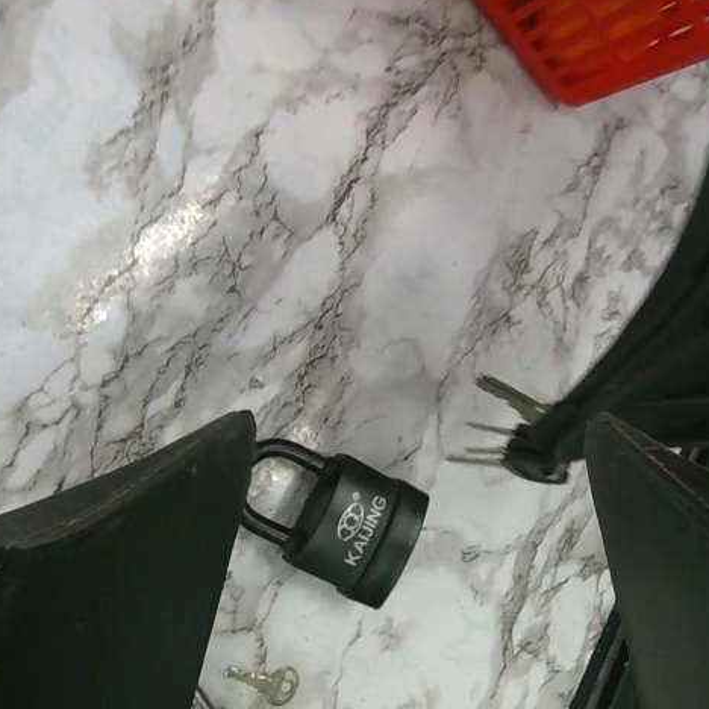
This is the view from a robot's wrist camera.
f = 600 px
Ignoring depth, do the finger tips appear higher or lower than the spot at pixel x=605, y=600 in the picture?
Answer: Higher
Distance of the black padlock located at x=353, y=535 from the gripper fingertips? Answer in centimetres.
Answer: About 12.9 centimeters
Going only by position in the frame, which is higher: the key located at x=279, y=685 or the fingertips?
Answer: The fingertips
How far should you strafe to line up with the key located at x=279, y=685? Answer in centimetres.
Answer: Left 6.6 centimeters
